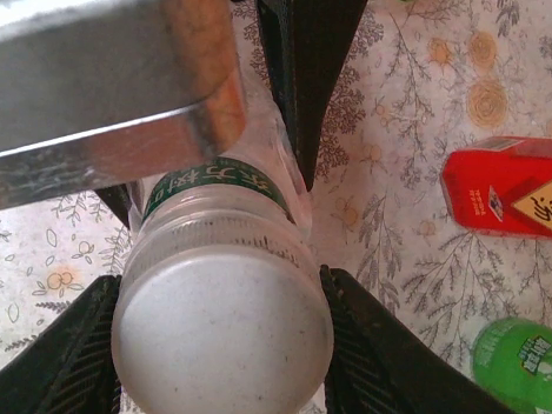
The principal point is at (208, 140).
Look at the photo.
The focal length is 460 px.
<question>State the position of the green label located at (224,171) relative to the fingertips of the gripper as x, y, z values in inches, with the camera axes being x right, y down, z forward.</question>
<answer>0.1, -1.0, 0.2</answer>
